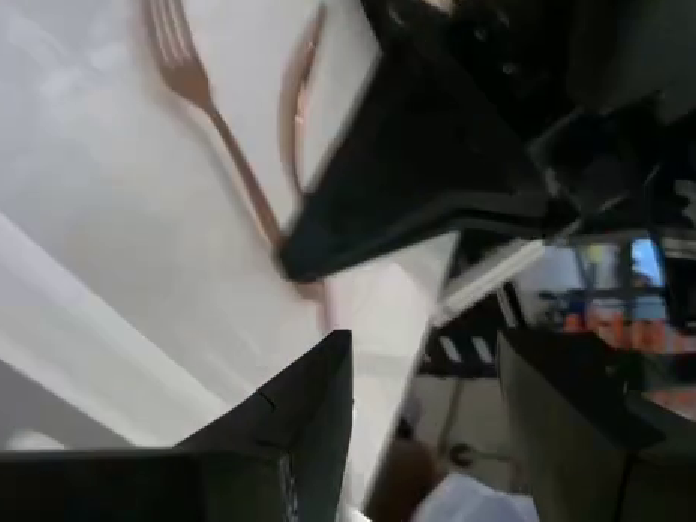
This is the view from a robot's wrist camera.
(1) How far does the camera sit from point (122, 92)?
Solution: approximately 20.9 centimeters
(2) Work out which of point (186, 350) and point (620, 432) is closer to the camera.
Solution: point (620, 432)
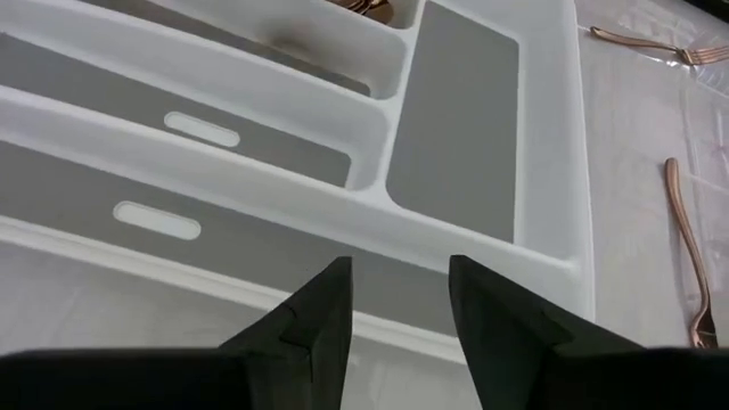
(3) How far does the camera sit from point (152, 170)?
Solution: approximately 18.8 centimeters
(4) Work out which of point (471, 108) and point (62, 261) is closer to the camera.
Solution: point (62, 261)
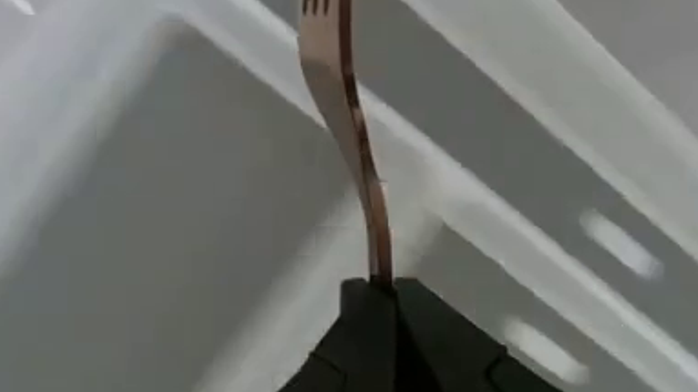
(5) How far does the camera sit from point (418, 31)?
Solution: approximately 23.7 centimeters
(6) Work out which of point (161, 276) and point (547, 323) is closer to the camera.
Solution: point (161, 276)
